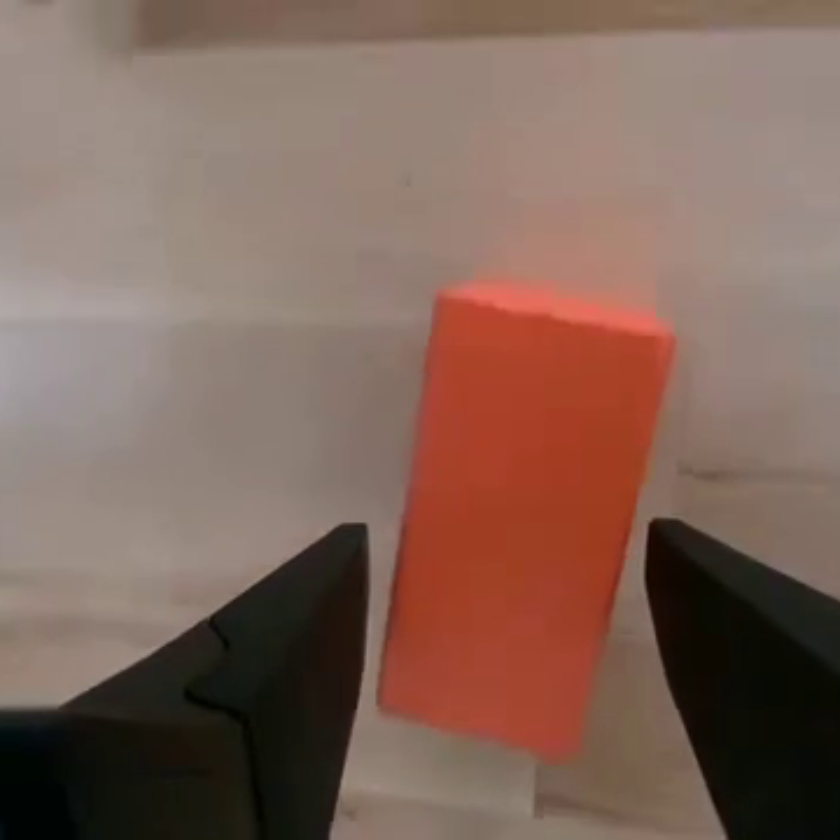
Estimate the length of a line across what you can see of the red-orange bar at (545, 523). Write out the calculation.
Real size ≈ 2.8 cm
Endpoints: (409, 492), (623, 542)
Size in the image = √((623 - 409)² + (542 - 492)²) = 220 px
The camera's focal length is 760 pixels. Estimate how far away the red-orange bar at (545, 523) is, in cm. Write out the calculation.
Depth = focal length · real size / size in the image = 760 · 2.8 / 220 = 9.7 cm
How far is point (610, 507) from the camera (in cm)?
9.5
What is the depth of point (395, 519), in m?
0.135
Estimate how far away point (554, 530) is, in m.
0.097
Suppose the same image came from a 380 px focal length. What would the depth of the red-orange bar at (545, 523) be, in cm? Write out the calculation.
Depth = focal length · real size / size in the image = 380 · 2.8 / 220 = 4.8 cm
